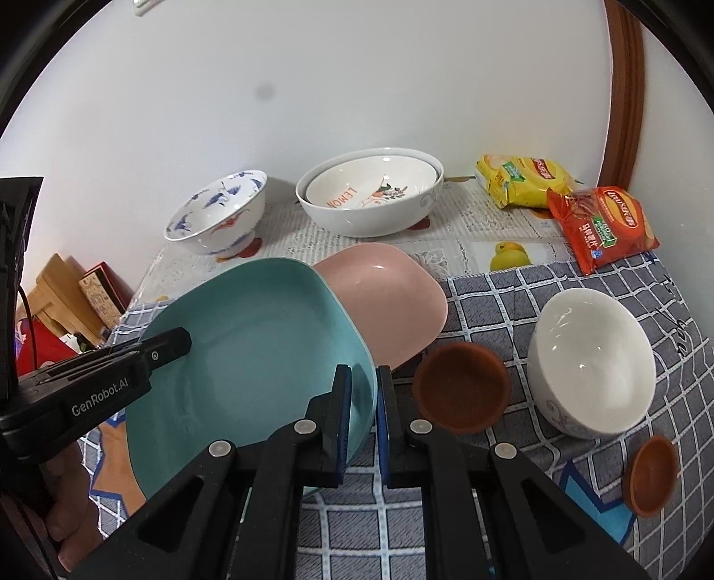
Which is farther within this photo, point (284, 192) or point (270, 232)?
point (284, 192)

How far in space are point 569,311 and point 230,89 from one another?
529mm

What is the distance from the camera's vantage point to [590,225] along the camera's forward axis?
0.762 feet

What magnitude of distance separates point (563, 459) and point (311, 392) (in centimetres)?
19.3

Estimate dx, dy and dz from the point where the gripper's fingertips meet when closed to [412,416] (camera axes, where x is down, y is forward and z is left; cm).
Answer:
(0.1, -4.4, -1.5)

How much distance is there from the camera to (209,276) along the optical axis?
1.190ft

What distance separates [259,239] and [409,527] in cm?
40.9

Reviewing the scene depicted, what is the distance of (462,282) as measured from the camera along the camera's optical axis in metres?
0.272

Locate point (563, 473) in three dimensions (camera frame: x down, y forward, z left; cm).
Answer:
(13.0, 13.8, -15.4)

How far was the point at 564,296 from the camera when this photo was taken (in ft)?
0.582

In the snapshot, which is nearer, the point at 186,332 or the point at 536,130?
the point at 186,332

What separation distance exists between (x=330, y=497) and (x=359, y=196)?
387 mm

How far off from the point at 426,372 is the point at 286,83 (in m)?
0.436

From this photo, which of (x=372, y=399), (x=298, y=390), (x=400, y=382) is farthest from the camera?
(x=400, y=382)

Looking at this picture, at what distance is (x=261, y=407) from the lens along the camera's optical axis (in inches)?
5.46

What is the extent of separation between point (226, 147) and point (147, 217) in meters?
0.261

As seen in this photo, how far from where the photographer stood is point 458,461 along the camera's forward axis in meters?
0.060

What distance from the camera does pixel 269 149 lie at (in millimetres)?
389

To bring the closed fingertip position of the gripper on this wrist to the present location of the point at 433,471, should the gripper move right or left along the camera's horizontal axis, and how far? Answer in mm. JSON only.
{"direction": "right", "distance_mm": 17}

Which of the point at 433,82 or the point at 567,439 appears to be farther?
the point at 433,82

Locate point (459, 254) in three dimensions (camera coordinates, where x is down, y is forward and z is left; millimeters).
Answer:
(-56, 295, -110)

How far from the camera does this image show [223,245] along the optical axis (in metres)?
0.338

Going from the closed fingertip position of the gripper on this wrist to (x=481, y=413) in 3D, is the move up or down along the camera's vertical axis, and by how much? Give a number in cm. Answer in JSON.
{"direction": "down", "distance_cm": 4.2}

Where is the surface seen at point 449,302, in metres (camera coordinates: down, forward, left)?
(-0.002, 0.261, -0.085)

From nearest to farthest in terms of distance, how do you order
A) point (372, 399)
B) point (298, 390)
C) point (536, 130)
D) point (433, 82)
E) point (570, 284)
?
point (372, 399) < point (298, 390) < point (570, 284) < point (433, 82) < point (536, 130)

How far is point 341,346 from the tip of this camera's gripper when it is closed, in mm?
21

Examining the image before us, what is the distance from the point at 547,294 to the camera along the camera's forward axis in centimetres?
24.3
